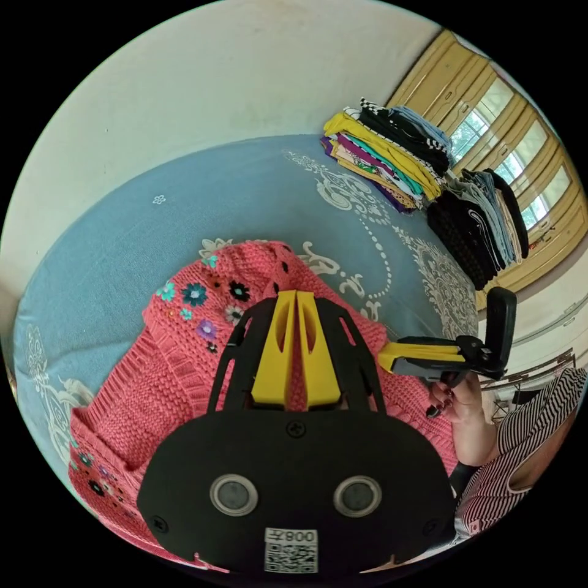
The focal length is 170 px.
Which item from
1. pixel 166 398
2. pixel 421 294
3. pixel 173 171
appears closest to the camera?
pixel 166 398

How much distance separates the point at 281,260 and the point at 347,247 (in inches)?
6.42

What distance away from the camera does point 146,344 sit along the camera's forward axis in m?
0.142

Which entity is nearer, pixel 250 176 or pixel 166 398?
pixel 166 398

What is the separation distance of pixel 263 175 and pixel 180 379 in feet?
1.318

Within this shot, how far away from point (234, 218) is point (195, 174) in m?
0.165

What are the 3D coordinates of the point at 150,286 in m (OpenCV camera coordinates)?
(-0.192, -0.016, 0.175)

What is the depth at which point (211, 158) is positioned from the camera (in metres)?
0.294

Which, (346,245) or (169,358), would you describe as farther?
(346,245)

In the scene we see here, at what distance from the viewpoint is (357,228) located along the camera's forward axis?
34.9 centimetres

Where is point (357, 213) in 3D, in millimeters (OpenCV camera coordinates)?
(145, -207, 375)

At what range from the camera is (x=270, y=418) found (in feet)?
0.162

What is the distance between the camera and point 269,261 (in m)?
0.206

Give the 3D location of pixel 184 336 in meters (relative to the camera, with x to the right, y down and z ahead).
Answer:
(-0.116, 0.038, 0.150)

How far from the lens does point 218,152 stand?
0.312 metres

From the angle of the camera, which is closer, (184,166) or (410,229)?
(184,166)

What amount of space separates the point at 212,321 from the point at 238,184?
0.282 meters

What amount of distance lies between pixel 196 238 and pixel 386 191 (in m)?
0.592

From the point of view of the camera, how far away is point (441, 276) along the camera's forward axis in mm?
419

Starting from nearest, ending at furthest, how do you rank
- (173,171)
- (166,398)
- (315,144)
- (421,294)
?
(166,398), (173,171), (421,294), (315,144)

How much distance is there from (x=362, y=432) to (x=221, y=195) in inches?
14.13

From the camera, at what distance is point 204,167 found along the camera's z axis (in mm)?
277

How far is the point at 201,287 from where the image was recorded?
6.30 inches
